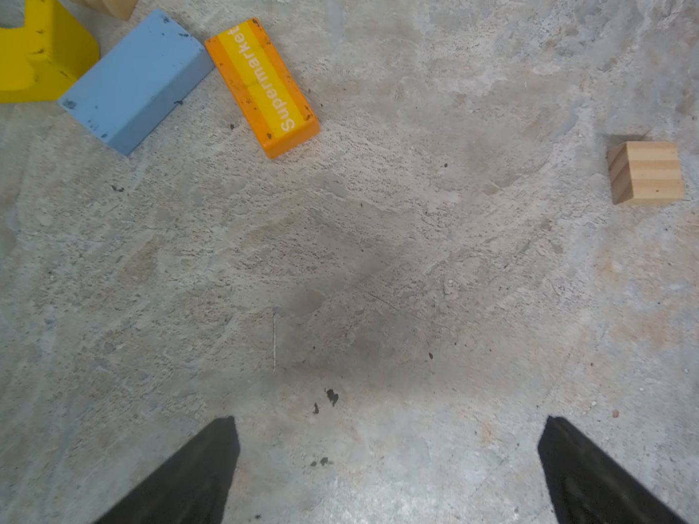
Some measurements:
In a frame centered on the orange block at column 280, row 115 with image x pointing right, is the x coordinate of the blue block at column 141, row 79 negative or positive? Answer: negative
From the camera's view, to sweep the blue block at column 141, row 79 away from the gripper, do you sweep to the right? Answer: no
